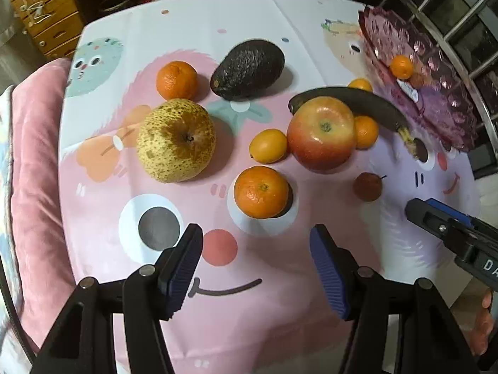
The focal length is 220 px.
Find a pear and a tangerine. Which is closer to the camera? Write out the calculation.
Pear: at (175, 140), depth ≈ 14.9 cm
Tangerine: at (261, 192), depth ≈ 17.1 cm
Depths: 14.9 < 17.1
Answer: pear
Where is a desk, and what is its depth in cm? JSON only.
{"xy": [191, 26], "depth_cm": 25.0}
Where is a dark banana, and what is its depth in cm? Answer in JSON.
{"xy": [353, 103], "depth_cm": 21.0}
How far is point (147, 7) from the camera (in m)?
0.25
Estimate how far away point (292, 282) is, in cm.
18.7
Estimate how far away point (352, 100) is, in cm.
20.9
